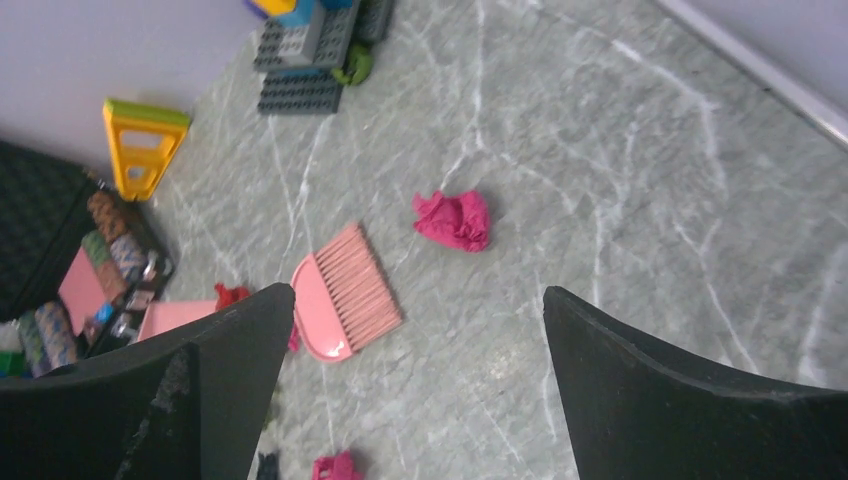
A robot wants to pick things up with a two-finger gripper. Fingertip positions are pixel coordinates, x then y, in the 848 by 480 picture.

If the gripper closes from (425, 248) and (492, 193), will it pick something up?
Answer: Yes

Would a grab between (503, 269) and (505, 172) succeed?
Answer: No

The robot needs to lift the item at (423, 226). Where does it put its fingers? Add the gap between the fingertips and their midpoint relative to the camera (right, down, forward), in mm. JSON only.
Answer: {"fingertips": [[451, 261], [458, 186]], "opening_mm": 70, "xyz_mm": [21, -13, 396]}

